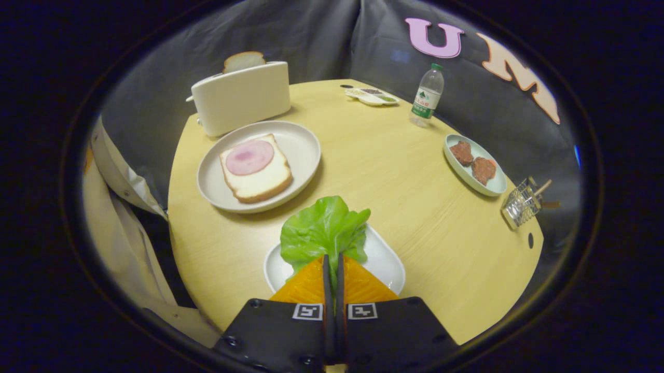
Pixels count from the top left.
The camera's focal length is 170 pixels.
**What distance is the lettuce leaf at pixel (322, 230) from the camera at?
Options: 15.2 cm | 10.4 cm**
15.2 cm

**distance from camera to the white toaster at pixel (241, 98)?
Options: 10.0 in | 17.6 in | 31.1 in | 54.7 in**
10.0 in

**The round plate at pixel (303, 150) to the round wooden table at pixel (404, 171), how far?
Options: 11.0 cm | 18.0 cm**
18.0 cm

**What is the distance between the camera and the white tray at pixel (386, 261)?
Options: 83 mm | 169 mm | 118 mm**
169 mm

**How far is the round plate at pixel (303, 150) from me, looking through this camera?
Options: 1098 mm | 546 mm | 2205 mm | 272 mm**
272 mm

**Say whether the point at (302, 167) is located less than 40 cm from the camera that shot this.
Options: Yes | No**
Yes

